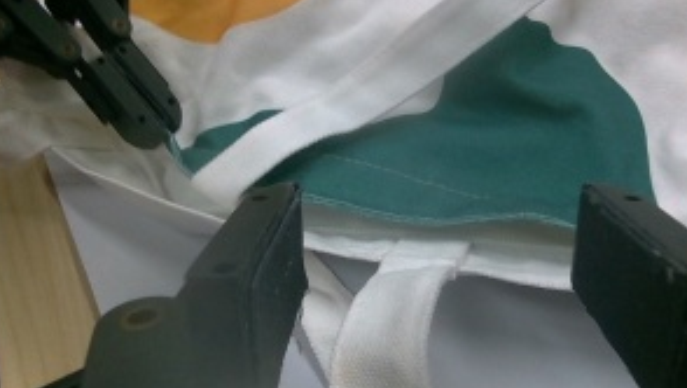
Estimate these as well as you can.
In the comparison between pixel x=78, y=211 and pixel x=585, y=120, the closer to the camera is pixel x=585, y=120.
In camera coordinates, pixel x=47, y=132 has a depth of 23cm.
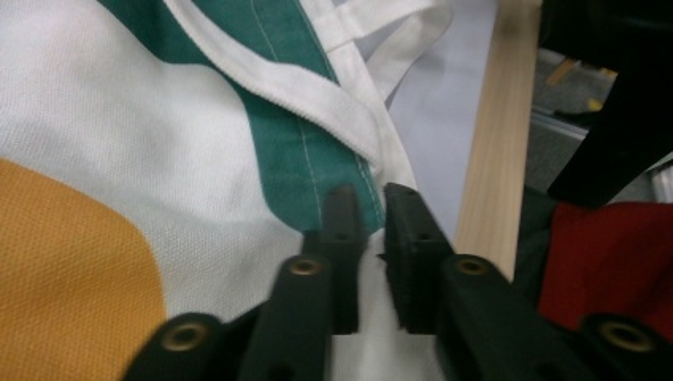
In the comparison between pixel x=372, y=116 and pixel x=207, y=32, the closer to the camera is pixel x=207, y=32.
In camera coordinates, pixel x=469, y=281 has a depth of 7cm.
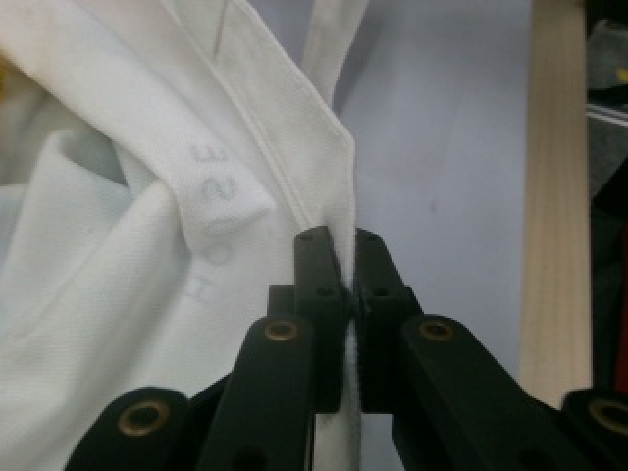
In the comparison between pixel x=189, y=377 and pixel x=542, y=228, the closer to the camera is pixel x=189, y=377.
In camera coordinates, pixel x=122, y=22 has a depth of 17cm.
